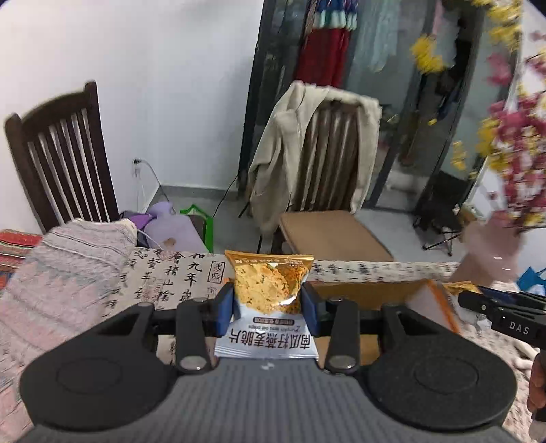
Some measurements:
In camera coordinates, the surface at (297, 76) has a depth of 100.4 centimeters.
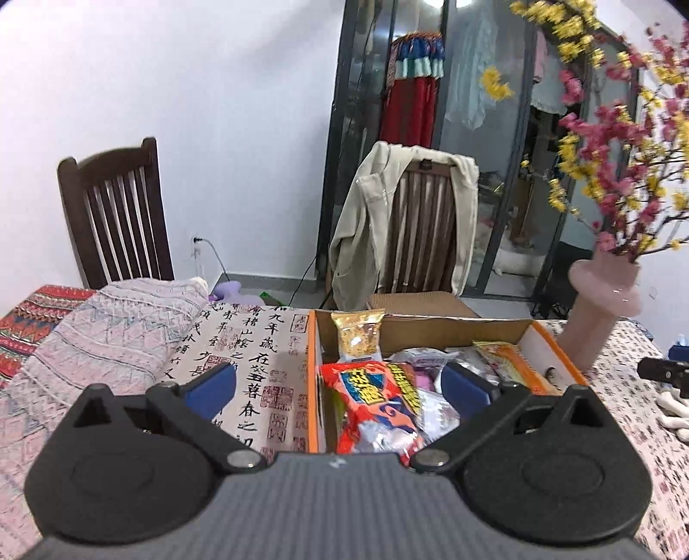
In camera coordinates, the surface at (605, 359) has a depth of 43.8 centimeters.
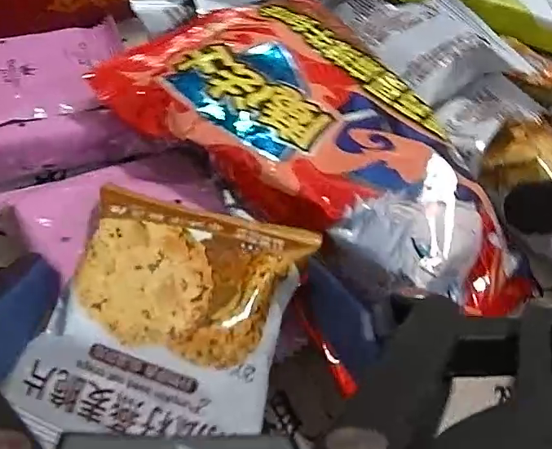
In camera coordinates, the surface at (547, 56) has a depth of 31.5 centimeters.
